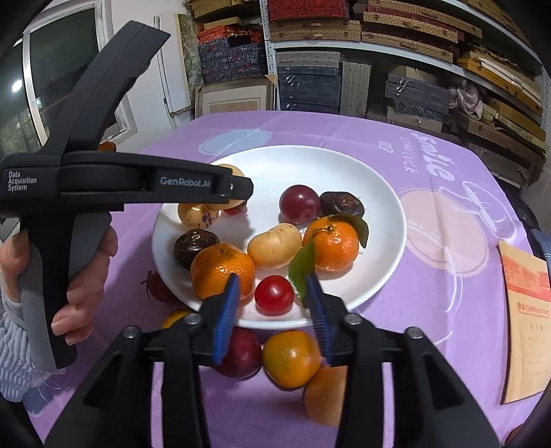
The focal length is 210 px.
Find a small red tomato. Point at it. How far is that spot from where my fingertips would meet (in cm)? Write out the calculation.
Where the fingertips would meet: pixel (274, 285), depth: about 12.9 cm
Small red tomato: pixel (274, 294), depth: about 12.9 cm
Forward = object depth - fingertip depth = 12.9 - 12.9 = 0.0 cm
Right of the fingertips: about 0.0 cm
Down from the fingertips: about 0.6 cm
Total distance = sqrt(forward^2 + right^2 + down^2) = sqrt(0.0^2 + 0.0^2 + 0.6^2) = 0.6 cm
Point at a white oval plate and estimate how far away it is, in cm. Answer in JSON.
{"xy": [274, 168], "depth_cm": 29.0}
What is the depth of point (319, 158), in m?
0.276
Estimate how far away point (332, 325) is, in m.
0.075
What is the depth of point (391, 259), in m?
0.144
